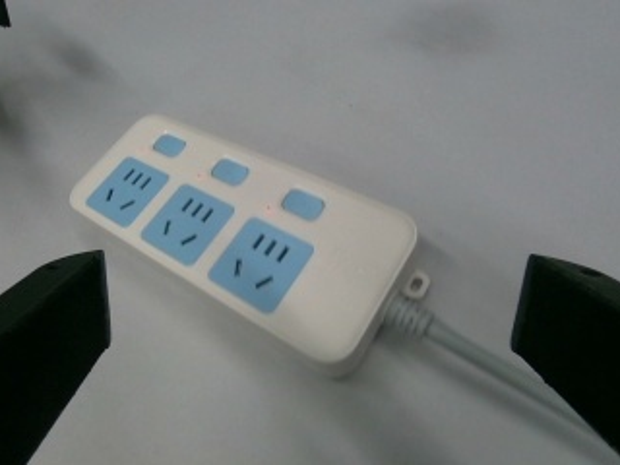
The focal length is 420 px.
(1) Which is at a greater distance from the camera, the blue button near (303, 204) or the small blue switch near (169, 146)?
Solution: The small blue switch
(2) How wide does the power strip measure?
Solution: Approximately 70 millimetres
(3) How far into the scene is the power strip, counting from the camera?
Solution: Approximately 175 millimetres
